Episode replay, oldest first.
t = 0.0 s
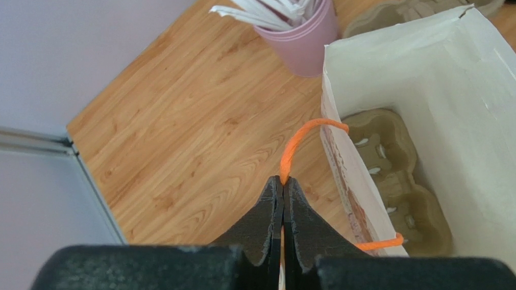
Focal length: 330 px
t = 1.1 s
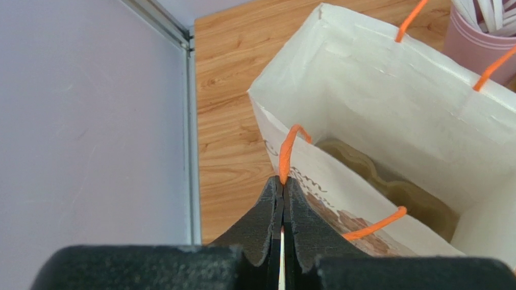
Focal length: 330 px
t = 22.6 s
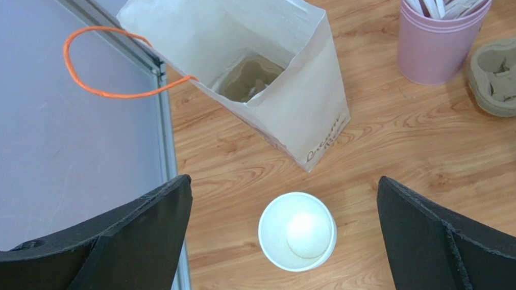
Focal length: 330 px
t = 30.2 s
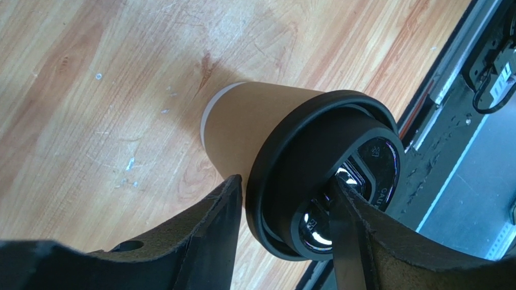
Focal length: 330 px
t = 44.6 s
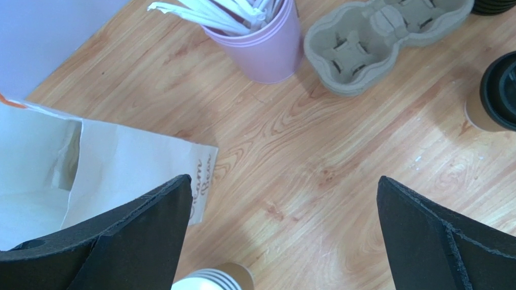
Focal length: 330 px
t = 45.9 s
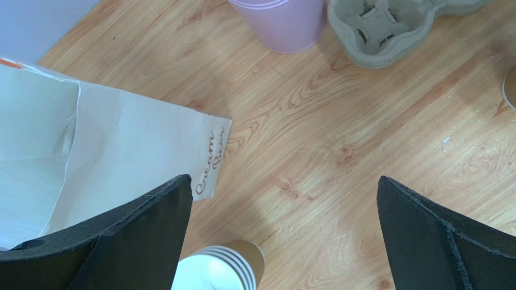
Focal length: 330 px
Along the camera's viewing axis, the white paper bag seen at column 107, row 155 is 25 cm out.
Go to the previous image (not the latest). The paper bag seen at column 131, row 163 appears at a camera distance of 30 cm.
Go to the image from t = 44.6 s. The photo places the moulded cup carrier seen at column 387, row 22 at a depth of 40 cm.
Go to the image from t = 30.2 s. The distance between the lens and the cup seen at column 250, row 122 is 16 cm.
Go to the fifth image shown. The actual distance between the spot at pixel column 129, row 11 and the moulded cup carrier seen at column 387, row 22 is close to 42 cm.
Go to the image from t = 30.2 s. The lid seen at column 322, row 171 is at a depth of 13 cm.
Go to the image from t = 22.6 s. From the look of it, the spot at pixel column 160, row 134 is 69 cm from the camera.
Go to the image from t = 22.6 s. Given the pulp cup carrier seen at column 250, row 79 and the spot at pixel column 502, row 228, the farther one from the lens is the pulp cup carrier seen at column 250, row 79.
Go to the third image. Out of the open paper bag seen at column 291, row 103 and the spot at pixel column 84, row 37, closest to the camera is the open paper bag seen at column 291, row 103.
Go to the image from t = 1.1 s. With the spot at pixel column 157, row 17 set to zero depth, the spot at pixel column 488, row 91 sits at -41 cm.
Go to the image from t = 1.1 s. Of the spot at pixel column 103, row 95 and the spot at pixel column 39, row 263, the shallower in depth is the spot at pixel column 39, row 263.
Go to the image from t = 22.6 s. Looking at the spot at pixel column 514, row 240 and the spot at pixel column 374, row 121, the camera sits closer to the spot at pixel column 514, row 240.
